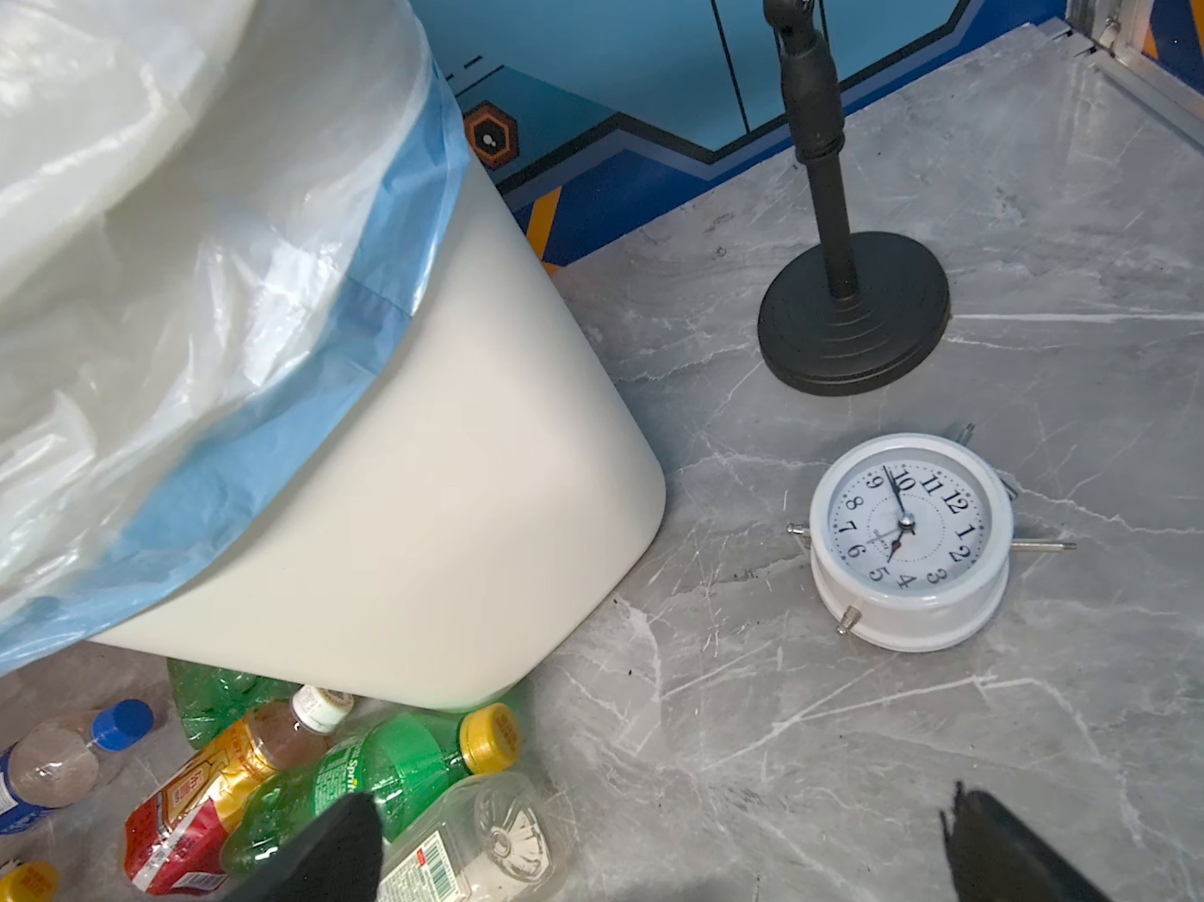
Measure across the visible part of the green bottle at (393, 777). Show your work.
True span ≈ 16.7 cm
Opposite edges: (223, 864), (513, 716)
Span in the image = √((513 - 223)² + (864 - 716)²) = 326 px
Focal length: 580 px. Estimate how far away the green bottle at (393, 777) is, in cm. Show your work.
Depth = focal length × true span / span in the image = 580 × 16.7 / 326 = 29.7 cm
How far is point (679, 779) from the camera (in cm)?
28.3
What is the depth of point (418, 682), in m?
0.284
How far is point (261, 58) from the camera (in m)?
0.123
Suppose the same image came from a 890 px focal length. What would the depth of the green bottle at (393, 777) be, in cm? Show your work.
Depth = focal length × true span / span in the image = 890 × 16.7 / 326 = 45.6 cm
